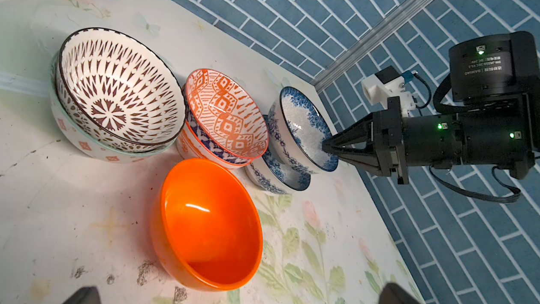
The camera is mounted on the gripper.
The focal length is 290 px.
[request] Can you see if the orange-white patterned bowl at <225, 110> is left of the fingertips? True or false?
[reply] True.
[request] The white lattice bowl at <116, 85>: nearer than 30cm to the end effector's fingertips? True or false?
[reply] True.
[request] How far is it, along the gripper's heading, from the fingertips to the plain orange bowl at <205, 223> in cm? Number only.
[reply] 15.8
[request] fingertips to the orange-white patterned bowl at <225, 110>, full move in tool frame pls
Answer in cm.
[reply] left by 1.6 / down by 6.5 / forward by 28.1
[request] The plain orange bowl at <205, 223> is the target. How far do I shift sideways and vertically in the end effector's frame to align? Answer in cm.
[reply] left by 3.3 / down by 12.7
